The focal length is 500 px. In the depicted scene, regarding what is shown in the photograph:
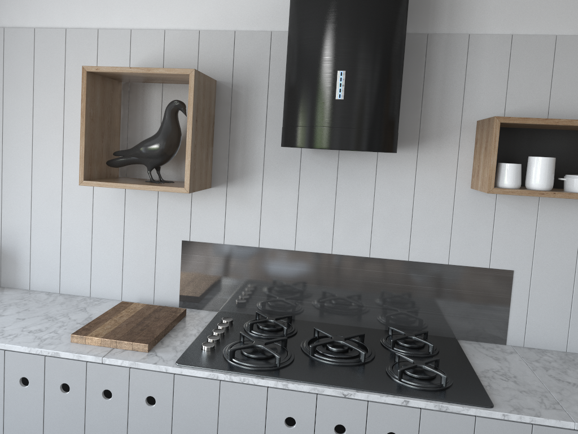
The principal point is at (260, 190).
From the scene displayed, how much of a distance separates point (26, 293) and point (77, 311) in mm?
358

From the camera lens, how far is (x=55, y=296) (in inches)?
88.3

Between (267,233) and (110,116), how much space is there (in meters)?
0.82

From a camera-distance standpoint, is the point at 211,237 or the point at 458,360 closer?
the point at 458,360

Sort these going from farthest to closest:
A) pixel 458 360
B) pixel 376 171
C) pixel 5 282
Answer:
1. pixel 5 282
2. pixel 376 171
3. pixel 458 360

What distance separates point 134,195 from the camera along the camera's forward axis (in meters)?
2.19

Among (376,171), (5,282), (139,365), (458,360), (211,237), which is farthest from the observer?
(5,282)

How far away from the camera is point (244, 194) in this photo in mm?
2103

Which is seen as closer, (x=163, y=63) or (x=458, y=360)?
(x=458, y=360)

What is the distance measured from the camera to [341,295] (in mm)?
2059

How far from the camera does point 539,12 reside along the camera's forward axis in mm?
1859

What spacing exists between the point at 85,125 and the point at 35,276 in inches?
33.6

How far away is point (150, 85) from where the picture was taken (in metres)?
2.14

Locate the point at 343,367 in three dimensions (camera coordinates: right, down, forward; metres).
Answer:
(0.28, 0.59, 1.66)

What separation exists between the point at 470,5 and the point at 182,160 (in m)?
1.29

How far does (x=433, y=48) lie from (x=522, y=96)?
0.38m

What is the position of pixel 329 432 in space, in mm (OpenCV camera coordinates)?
(215, 738, 1525)

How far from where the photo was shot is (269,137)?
2066mm

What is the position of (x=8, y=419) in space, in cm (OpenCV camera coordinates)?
(-87, 79, 173)

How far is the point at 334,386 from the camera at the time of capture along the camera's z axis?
1529 millimetres

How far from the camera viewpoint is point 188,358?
5.46 feet

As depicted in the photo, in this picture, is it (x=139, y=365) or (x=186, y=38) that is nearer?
(x=139, y=365)

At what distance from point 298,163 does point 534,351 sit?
1.16 metres
